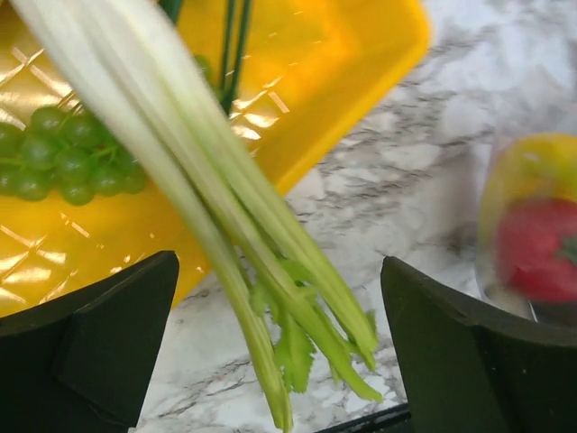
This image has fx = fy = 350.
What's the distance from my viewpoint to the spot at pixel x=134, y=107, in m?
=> approximately 0.170 m
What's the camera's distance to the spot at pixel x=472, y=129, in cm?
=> approximately 37.1 cm
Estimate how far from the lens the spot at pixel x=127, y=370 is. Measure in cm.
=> approximately 10.5 cm
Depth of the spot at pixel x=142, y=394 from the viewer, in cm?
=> approximately 11.7 cm
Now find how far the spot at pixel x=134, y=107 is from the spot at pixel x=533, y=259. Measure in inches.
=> approximately 11.3 in
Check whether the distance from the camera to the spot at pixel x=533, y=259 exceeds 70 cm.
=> no
